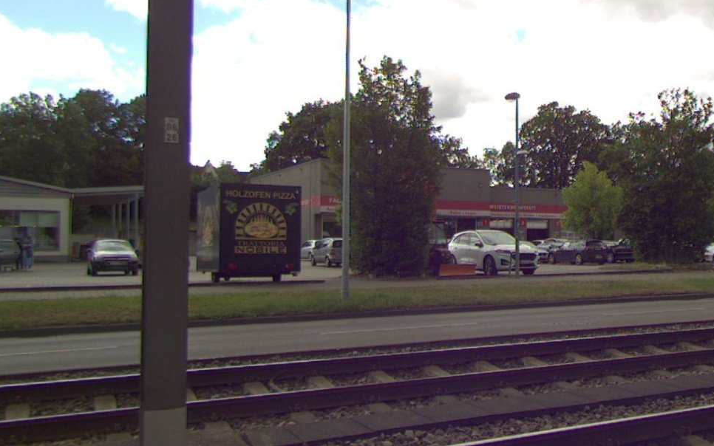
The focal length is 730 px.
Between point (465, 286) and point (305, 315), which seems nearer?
point (305, 315)

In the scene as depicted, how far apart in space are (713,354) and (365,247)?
54.9ft

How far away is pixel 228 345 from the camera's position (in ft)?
32.4

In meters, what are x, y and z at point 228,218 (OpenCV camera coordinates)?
(-3.45, -0.11, 20.92)

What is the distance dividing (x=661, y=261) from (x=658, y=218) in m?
1.97

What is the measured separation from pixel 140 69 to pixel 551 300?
14.2 metres

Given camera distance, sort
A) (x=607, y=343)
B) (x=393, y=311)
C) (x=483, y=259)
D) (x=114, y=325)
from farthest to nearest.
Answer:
1. (x=483, y=259)
2. (x=393, y=311)
3. (x=114, y=325)
4. (x=607, y=343)

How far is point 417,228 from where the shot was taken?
2359 cm

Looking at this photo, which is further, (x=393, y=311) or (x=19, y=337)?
(x=393, y=311)

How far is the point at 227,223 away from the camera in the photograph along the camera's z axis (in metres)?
20.8

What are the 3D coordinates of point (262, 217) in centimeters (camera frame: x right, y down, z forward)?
(-256, -15, 2119)

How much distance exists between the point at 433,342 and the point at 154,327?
4.93 m

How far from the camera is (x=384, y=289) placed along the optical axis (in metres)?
17.1

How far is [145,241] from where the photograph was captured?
4.69 meters

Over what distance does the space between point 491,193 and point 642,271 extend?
1897 inches

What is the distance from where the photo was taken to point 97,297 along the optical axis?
1569cm

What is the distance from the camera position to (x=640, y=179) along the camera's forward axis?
28.9m

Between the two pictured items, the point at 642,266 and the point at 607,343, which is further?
the point at 642,266

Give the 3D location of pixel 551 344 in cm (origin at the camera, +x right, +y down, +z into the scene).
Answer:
(243, 146, 887)

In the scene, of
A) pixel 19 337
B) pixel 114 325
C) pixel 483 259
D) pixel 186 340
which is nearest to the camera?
pixel 186 340

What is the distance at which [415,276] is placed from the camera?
69.9 ft

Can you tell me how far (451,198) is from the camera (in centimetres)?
6825

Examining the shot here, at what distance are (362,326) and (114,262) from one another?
21.2 meters
